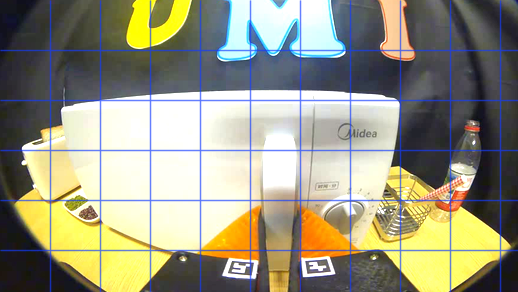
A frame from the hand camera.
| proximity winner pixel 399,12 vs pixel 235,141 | pixel 235,141 |
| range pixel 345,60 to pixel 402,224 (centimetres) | 45 |
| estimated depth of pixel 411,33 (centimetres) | 37 |
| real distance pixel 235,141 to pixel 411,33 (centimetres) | 68 |
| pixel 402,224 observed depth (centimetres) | 22 |
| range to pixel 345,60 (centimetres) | 42 |
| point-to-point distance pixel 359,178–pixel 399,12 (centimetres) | 66 |
